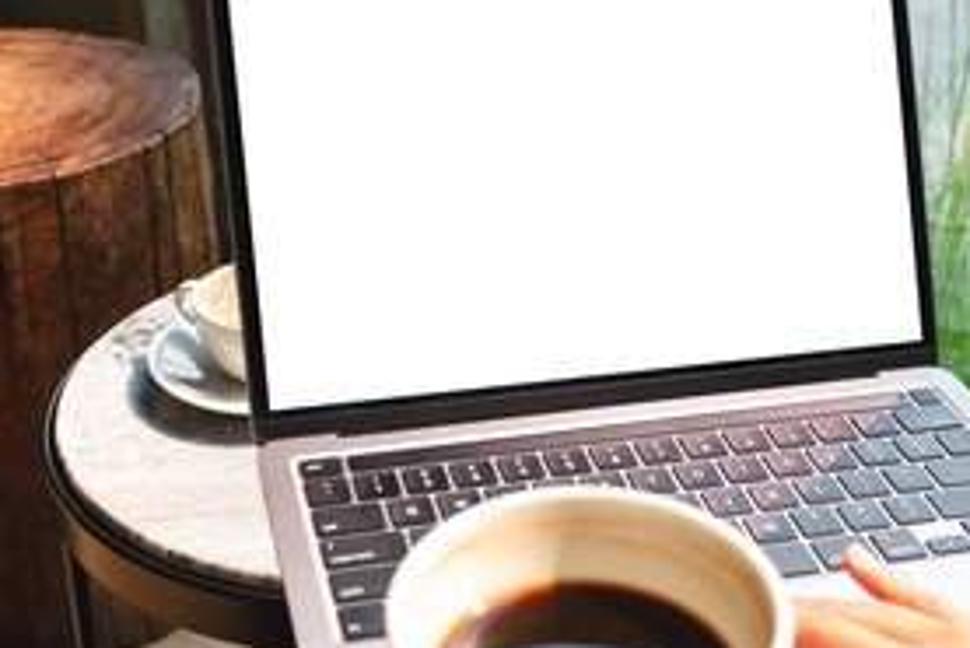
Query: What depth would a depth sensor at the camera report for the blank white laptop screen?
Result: Roughly 767 mm.
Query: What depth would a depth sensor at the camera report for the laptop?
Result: Roughly 772 mm.
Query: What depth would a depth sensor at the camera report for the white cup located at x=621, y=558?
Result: Roughly 535 mm.
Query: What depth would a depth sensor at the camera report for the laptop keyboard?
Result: Roughly 743 mm.
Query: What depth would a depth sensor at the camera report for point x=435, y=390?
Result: Roughly 755 mm.
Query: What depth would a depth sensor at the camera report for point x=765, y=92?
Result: Roughly 775 mm.
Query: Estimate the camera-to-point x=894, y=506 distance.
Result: Roughly 735 mm.
